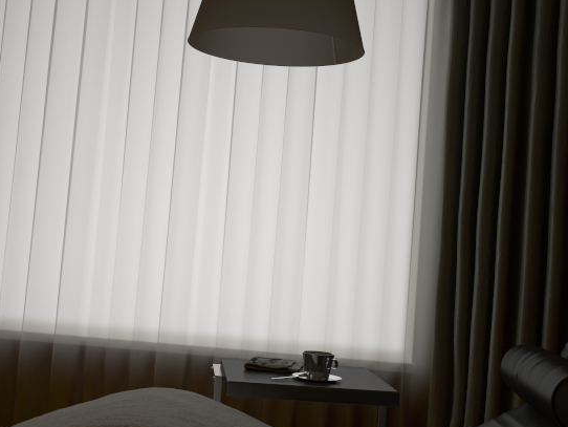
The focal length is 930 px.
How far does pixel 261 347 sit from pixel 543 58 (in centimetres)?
156

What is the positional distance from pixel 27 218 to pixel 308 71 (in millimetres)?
1318

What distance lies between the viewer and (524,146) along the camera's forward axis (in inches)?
135

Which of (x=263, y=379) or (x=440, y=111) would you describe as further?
(x=440, y=111)

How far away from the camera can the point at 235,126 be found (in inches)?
149

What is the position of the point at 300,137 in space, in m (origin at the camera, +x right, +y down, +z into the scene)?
(0.07, -0.31, 3.78)

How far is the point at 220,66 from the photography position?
380 centimetres

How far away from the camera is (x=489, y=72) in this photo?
3486 mm

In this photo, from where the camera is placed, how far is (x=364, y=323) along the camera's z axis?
12.2 feet

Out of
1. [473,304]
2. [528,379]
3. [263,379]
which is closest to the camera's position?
[528,379]

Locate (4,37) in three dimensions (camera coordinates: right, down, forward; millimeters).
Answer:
(-1175, -741, 3838)

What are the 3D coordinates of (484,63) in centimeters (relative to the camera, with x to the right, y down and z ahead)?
(77, -58, 357)

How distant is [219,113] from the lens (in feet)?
12.4

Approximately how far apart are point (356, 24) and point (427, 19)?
5.13ft

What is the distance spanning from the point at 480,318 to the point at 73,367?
1640mm

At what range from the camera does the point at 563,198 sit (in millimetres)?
3252

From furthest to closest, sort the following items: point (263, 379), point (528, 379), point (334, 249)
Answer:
point (334, 249), point (263, 379), point (528, 379)

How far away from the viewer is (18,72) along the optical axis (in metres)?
3.86

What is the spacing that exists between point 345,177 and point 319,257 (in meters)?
0.34

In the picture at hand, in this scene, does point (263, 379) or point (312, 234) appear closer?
point (263, 379)

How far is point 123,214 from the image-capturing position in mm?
3781

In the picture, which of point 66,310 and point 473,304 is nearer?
point 473,304

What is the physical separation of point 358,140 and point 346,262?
19.7 inches
